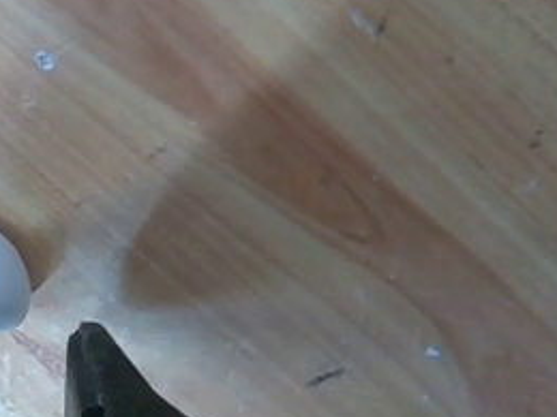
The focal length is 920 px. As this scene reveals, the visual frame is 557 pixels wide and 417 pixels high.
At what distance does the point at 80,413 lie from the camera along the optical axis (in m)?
0.102

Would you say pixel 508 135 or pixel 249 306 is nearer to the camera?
pixel 508 135

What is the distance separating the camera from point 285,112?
12.4 cm

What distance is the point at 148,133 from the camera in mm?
132

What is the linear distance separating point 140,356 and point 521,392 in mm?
59

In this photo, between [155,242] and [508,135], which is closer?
[508,135]

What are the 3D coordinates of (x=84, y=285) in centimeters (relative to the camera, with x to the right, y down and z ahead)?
(-3.2, 1.3, 15.1)

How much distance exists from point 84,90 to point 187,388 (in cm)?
5.6

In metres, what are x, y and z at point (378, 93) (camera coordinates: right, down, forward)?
(0.011, -0.014, 0.120)

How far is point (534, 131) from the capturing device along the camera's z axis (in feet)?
0.387

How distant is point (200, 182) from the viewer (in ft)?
0.438

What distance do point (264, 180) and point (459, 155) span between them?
0.025 m

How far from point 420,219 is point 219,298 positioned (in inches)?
1.34

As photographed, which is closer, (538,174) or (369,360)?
(538,174)

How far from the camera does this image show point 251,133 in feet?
0.419

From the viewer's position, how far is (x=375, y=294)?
0.449 ft

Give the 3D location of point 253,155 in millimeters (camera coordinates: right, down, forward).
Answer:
(-4, -7, 129)

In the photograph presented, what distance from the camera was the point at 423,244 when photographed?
130 mm

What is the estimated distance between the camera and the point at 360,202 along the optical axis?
12.9cm

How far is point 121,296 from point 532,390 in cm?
6.1
